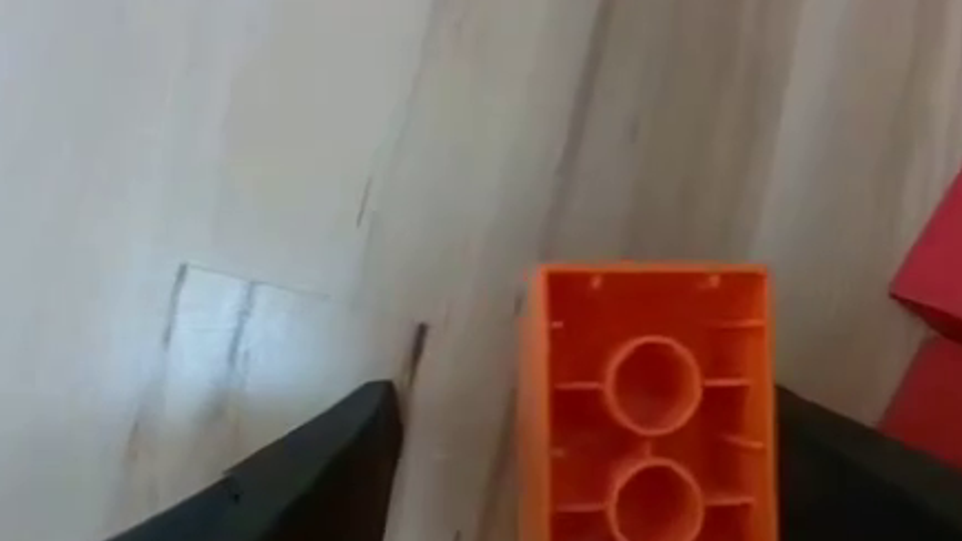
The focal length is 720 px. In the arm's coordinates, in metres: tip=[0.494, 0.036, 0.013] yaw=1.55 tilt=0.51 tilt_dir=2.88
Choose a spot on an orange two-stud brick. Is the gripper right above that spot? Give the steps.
Orange two-stud brick: at (655, 448)
Spot straight below the gripper: (564, 422)
Offset right in the picture: about 0.005 m
Offset up in the picture: about -0.003 m
Picture right, in the arm's axes = (cos(yaw), sin(yaw)) = (cos(1.55), sin(1.55)) = (0.021, 1.000)
Picture up, in the arm's axes = (-sin(yaw), cos(yaw)) = (-1.000, 0.021)
Move = offset right * picture right + offset up * picture up = 0.005 * (0.021, 1.000) + (-0.003) * (-1.000, 0.021) = (0.003, 0.005) m
Goal = tip + move = (0.494, 0.036) + (0.003, 0.005) = (0.497, 0.041) m
Distance to move = sqrt(0.003^2 + 0.005^2) = 0.006 m
Lined up (within 0.02 m)? 0.006 < 0.02, so yes
